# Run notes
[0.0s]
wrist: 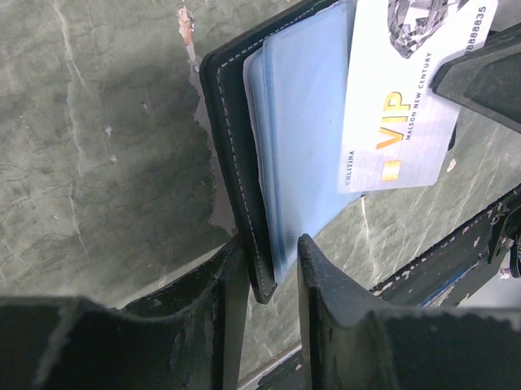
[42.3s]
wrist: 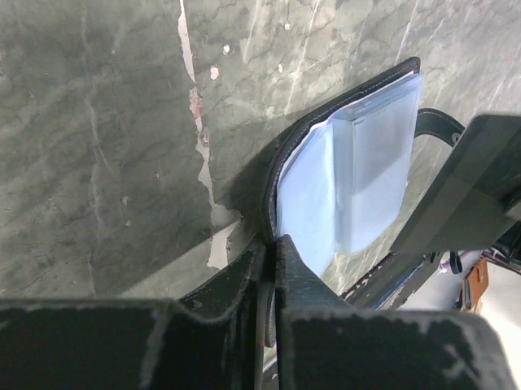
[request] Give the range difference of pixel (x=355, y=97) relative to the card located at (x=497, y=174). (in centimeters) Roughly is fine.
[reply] Close to 4 cm.
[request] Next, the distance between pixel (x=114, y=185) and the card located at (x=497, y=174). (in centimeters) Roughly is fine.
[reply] They're about 14 cm apart.
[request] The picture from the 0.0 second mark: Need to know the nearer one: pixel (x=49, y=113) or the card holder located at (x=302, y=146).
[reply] Should be pixel (x=49, y=113).
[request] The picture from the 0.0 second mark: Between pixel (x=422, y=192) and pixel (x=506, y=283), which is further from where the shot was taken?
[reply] pixel (x=506, y=283)
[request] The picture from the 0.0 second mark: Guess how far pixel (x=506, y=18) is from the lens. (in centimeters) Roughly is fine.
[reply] Approximately 20 cm.
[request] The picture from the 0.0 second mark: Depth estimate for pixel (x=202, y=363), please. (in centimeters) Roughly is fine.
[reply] I'd estimate 7 cm.
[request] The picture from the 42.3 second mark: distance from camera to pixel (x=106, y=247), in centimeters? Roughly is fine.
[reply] 12 cm.
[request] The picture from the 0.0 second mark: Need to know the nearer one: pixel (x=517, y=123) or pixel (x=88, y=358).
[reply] Looks like pixel (x=88, y=358).
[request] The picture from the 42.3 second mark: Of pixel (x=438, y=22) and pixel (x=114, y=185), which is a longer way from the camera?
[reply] Pixel (x=438, y=22) is farther.
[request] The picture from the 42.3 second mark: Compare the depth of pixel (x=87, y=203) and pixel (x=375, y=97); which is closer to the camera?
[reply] Going with pixel (x=87, y=203).
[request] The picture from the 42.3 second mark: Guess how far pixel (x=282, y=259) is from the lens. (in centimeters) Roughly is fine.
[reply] It's roughly 11 cm from the lens.
